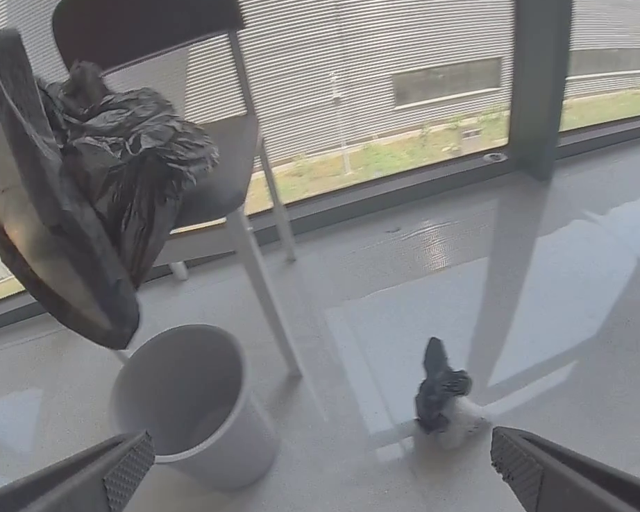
What's the straight distance from the point at 597,329 over to the point at 420,300 in inches? Roughly is fine. Say it as you would aloud.
Sixteen inches.
Which is at less depth: the point at 420,300 or the point at 252,492?
The point at 252,492.
Tell me by how much the point at 287,146 is farther from the camera than the point at 411,330. Use inches. Roughly is fine. Say it as you would aloud.
Nine inches.
Could you estimate how far the point at 492,206 is from the camera in inches? Roughly is fine. Say it as you would aloud.
Forty-one inches.
